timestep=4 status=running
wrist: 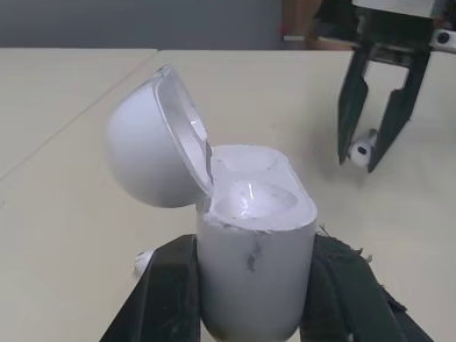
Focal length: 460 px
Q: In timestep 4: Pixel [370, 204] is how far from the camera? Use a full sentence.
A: Pixel [370, 204] has a depth from the camera of 11.5 in.
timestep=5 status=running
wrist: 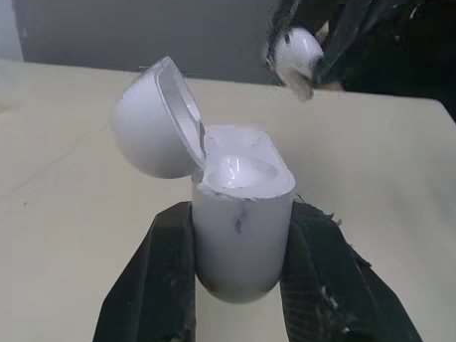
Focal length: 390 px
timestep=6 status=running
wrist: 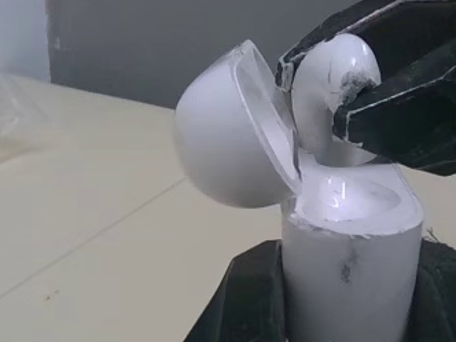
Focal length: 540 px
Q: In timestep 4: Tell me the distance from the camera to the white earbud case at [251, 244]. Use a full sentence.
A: The camera sees the white earbud case at [251, 244] at a depth of 2.8 in.
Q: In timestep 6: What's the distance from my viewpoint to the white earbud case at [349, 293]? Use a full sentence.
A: The estimated depth of the white earbud case at [349, 293] from the camera is 2.8 in.
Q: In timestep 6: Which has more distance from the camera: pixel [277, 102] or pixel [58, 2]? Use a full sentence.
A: When pixel [58, 2] and pixel [277, 102] are compared by camera distance, the farther is pixel [58, 2].
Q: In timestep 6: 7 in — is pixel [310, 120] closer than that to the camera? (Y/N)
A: Y
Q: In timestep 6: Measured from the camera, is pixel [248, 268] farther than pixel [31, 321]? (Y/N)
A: N
